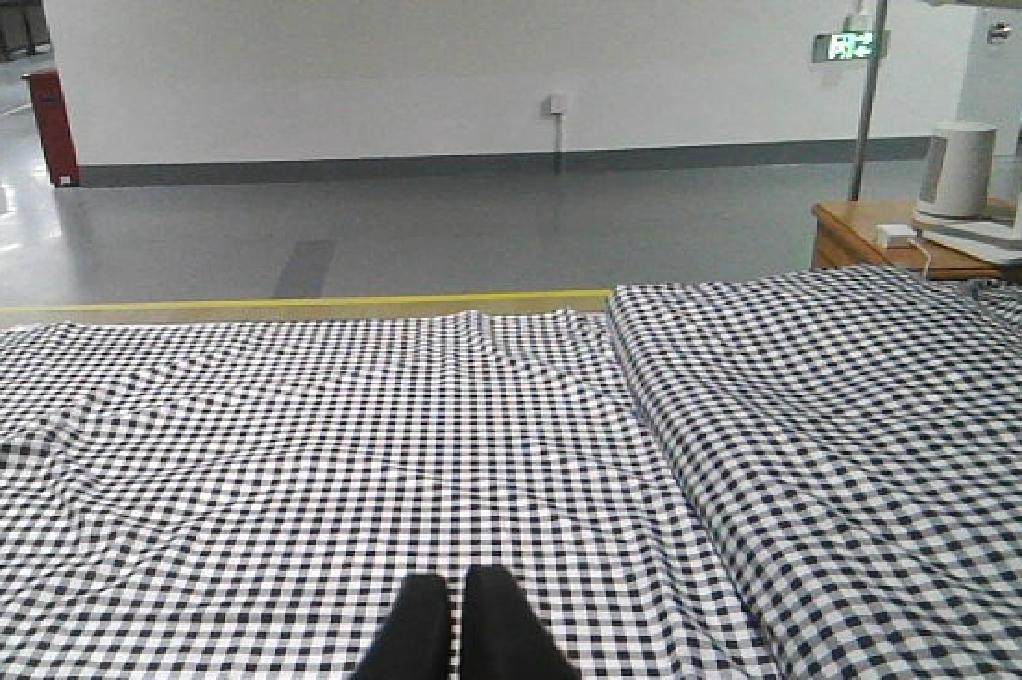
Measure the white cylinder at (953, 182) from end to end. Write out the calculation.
True span: about 18.2 cm
Edge pixels: (948, 218), (963, 123)
Span in the image = sqrt((963 - 948)^2 + (218 - 123)^2) = 96 px
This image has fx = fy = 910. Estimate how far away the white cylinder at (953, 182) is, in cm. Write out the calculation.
Distance from the camera = focal length * true span / span in the image = 910 * 18.2 / 96 = 172.5 cm
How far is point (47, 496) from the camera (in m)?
1.02
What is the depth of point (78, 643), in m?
0.80
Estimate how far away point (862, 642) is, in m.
0.67
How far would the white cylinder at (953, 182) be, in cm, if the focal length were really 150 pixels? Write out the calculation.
Distance from the camera = focal length * true span / span in the image = 150 * 18.2 / 96 = 28.4 cm
